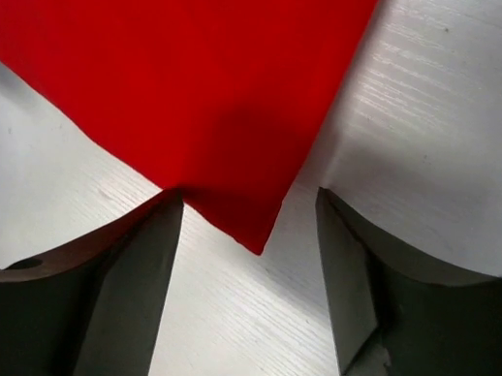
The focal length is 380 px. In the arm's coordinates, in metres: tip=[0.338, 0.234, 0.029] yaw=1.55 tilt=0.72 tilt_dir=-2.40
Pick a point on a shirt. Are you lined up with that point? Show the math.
Shirt: pixel (169, 33)
Where the gripper would land if lowered vertically: (261, 188)
Gap right in the picture ≈ -0.042 m
Gap up in the picture ≈ 0.059 m
Picture right, in the arm's axes = (cos(yaw), sin(yaw)) = (cos(1.55), sin(1.55)) = (0.021, 1.000)
Picture up, in the arm's axes = (-sin(yaw), cos(yaw)) = (-1.000, 0.021)
Move = gap right × picture right + gap up × picture up = -0.042 × (0.021, 1.000) + 0.059 × (-1.000, 0.021) = (-0.060, -0.041) m
Goal = tip + move = (0.338, 0.234) + (-0.060, -0.041) = (0.278, 0.193) m
Distance to move = √((-0.060)² + (-0.041)²) = 0.073 m
Lined up (within 0.02 m)? 0.073 ≥ 0.02, so no
